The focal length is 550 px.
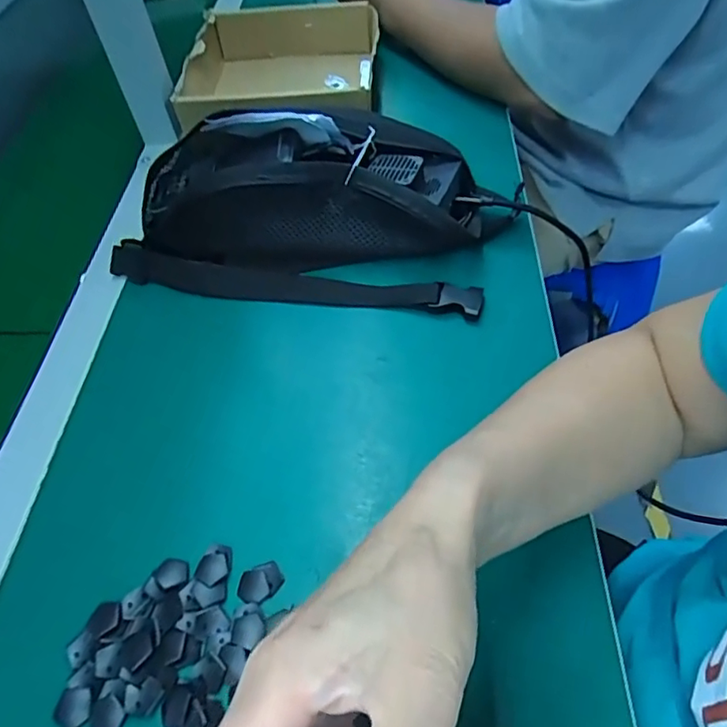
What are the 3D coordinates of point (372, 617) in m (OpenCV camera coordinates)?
(0.003, 0.076, 0.165)

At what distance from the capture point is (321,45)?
685 mm

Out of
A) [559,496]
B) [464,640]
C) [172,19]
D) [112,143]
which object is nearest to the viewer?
[464,640]

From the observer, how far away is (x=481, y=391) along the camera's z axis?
0.387 meters

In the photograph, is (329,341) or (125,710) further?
(329,341)

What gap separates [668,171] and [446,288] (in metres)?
0.462

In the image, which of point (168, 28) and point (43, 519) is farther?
point (168, 28)

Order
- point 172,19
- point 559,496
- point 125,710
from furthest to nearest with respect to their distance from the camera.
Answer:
point 172,19 > point 125,710 > point 559,496

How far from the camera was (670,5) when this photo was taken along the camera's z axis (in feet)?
1.722

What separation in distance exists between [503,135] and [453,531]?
0.479 metres

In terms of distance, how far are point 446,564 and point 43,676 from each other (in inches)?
9.71

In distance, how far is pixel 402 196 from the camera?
0.414m

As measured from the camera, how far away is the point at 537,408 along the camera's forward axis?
0.839ft

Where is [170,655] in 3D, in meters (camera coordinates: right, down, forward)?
(-0.103, 0.155, 0.292)

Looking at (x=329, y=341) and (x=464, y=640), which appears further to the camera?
(x=329, y=341)

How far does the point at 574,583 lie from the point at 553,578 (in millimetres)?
11

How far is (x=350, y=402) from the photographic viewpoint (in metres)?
0.385

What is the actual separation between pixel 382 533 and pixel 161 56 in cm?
54.6

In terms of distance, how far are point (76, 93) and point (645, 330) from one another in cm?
56.3

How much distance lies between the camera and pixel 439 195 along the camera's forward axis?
16.64 inches

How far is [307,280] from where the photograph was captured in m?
0.447

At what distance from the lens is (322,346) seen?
0.411 metres

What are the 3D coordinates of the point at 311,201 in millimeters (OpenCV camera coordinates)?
(-41, -128, 432)
